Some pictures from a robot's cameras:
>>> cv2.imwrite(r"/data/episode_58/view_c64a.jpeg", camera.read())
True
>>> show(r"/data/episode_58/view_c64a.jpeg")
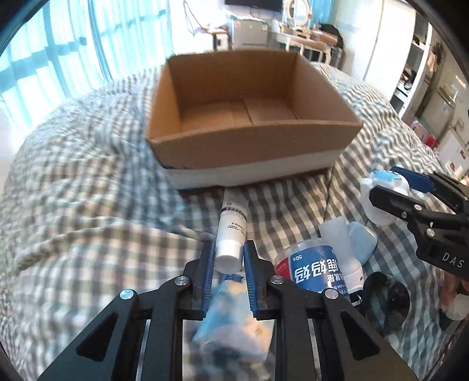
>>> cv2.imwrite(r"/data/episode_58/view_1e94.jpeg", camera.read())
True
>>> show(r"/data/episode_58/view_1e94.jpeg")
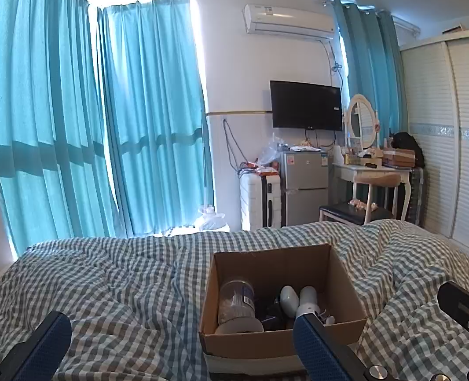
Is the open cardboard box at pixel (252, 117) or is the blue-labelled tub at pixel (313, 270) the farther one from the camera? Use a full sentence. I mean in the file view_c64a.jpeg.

Of the open cardboard box at pixel (252, 117) and the blue-labelled tub at pixel (313, 270), the one farther from the camera is the open cardboard box.

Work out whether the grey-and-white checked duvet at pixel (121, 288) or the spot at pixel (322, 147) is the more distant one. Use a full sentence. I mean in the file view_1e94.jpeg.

Measured from the camera, the farther of the grey-and-white checked duvet at pixel (121, 288) and the spot at pixel (322, 147) is the spot at pixel (322, 147).

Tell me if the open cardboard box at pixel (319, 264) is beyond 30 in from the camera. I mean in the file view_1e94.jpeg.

no

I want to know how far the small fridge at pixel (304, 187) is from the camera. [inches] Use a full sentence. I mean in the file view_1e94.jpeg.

The z-distance from the camera to the small fridge at pixel (304, 187) is 84.9 in.

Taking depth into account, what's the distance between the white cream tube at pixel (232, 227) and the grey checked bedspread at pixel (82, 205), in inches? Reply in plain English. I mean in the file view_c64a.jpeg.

Straight-line distance, the white cream tube at pixel (232, 227) to the grey checked bedspread at pixel (82, 205): 6.3 in.

